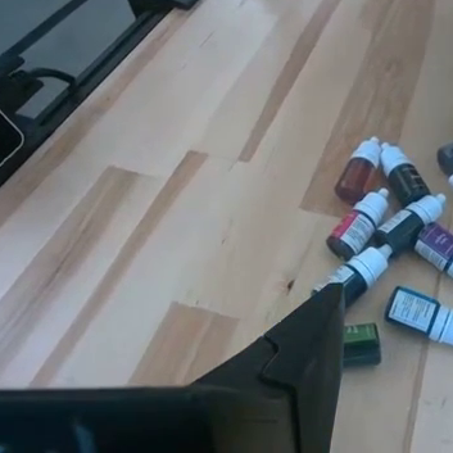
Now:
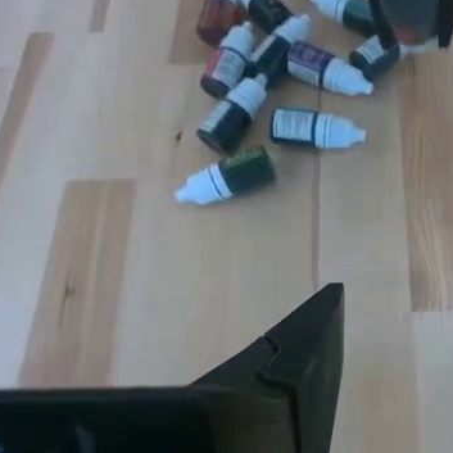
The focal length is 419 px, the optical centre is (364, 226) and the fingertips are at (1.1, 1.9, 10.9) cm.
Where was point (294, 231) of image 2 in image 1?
[389, 417]
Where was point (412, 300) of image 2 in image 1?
out of view
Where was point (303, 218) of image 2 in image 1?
[400, 406]
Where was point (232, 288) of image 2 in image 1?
out of view
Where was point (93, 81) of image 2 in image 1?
[226, 207]
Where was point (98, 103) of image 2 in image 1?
[224, 230]
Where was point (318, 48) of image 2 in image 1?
[450, 234]
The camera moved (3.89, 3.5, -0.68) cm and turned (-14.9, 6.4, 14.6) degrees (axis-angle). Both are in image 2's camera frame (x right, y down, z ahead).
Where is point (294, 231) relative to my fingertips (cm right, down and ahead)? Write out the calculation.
Same point in image 1: (389, 417)
Lens distortion: small
With the camera's turn undone = (389, 417) rotated by (14.9, -6.4, -14.6) degrees = (373, 292)
Parallax in x = 373 - 294 = 79 px
Pixels from centre = 373 - 364 = 9 px
Depth = (focal length × move right - pixels from centre × move ahead) / parallax = (419 × 3.89 - 9 × (-0.68)) / 79 = (1629.91 - (-6.12)) / 79 = 1636.03 / 79 = 20.7 cm
Right of the camera = (x - centre x) × depth / focal length = (294 - 364) × 20.7 / 419 = -3.5 cm
Down from the camera = (y - centre y) × depth / focal length = (231 - 226) × 20.7 / 419 = 0.2 cm
From the fingertips = (right, down, depth) - fingertips = (-3.5, 0.2, 20.7) - (1.1, 1.9, 10.9) = (-4.6, -1.7, 9.8) cm
Between the fingers? no
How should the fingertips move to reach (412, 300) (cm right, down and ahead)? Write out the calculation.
Same point in image 1: out of view, so can't triangulate
Depth ≈ 19.7 cm
Right of the camera = (x - centre x) × depth / focal length = (412 - 364) × 19.7 / 419 = 2.3 cm
Down from the camera = (y - centre y) × depth / focal length = (300 - 226) × 19.7 / 419 = 3.5 cm
From the fingertips = (right, down, depth) - fingertips = (2.3, 3.5, 19.7) - (1.1, 1.9, 10.9) = (1.2, 1.6, 8.8) cm
Between the fingers? no
